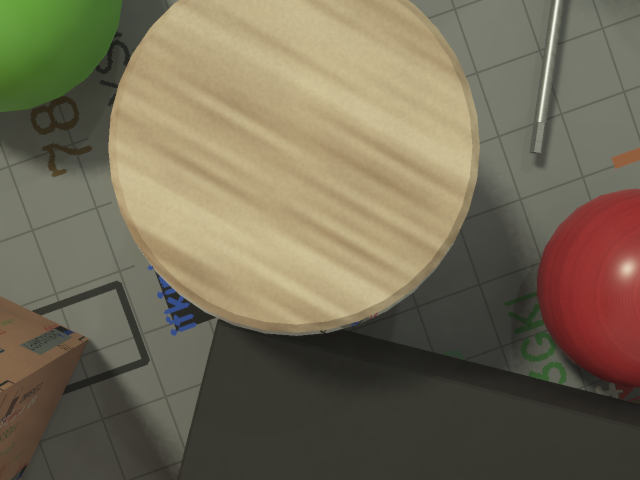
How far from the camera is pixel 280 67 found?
0.561 feet

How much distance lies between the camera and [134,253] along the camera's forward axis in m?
0.275

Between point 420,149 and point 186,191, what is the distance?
49 mm

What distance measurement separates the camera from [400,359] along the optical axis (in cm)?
24.2

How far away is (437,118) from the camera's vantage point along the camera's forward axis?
0.172 m

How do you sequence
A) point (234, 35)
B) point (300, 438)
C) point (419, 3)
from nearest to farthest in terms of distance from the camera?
point (234, 35) → point (300, 438) → point (419, 3)

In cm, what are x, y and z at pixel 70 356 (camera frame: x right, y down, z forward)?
(-7.8, 3.6, 25.8)

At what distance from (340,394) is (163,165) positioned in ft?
0.293

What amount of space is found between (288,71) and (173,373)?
0.456 ft

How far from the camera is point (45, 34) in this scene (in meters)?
0.217

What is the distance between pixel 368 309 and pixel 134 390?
131mm

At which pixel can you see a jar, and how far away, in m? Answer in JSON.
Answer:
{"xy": [294, 157], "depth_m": 0.172}

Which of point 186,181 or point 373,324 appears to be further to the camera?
point 373,324

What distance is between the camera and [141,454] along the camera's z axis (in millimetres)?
278

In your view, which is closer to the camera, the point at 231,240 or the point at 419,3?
the point at 231,240

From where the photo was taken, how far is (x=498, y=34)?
0.905 ft

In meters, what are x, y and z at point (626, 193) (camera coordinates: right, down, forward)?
(0.091, -0.014, 0.244)

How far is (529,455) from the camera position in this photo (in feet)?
0.752
